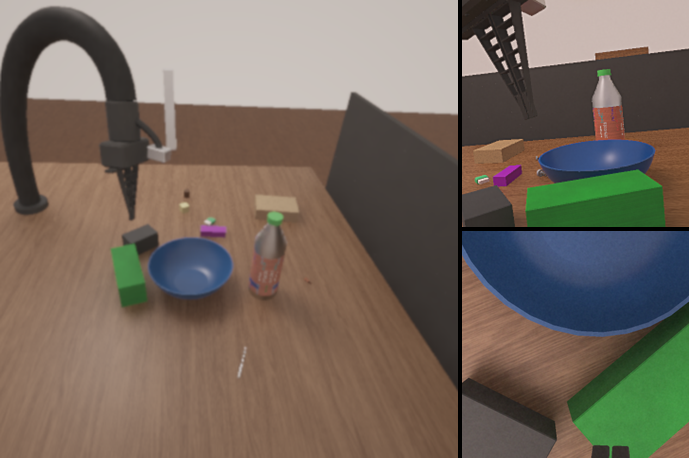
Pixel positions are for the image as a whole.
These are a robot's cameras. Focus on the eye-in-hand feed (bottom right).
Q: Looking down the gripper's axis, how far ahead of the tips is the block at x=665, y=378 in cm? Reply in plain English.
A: About 9 cm, forward only.
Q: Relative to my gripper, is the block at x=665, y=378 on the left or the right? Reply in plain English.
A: Right, judging by the image.
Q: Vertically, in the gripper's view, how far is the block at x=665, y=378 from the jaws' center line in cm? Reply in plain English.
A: About 1 cm up.
